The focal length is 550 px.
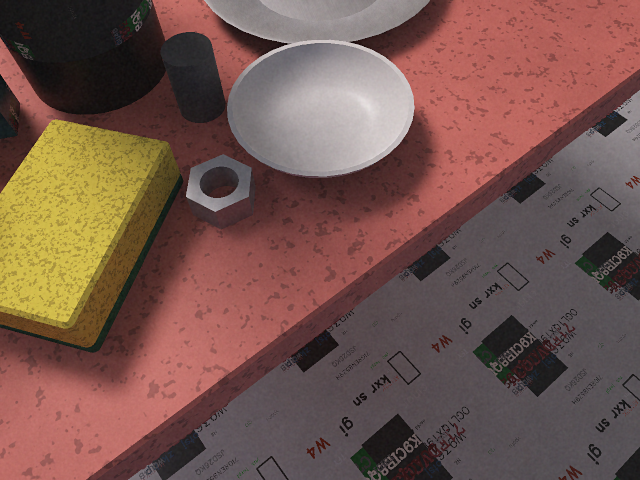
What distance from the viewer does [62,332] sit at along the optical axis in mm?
234

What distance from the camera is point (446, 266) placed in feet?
3.374

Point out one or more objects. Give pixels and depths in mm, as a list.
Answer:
- nut (216,179): 295 mm
- cylinder (194,76): 296 mm

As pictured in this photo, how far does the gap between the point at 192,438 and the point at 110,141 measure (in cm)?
71.3

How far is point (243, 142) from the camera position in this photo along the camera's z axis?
0.942ft

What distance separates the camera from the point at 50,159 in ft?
0.893

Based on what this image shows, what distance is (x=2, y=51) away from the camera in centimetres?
36.4

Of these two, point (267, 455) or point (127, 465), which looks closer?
point (127, 465)

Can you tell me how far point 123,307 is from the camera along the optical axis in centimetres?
26.6

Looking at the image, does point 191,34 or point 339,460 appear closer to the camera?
point 191,34

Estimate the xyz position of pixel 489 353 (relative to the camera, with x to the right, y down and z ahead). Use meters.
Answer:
(0.291, 0.195, 0.939)

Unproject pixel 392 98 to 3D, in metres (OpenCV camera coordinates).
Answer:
(0.041, -0.081, 0.313)

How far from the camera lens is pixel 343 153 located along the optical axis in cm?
30.6

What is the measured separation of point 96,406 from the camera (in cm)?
24.1

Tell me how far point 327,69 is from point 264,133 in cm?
5.9

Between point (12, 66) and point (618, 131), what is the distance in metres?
1.194

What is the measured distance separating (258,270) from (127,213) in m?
0.068

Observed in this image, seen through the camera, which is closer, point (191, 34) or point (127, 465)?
point (127, 465)
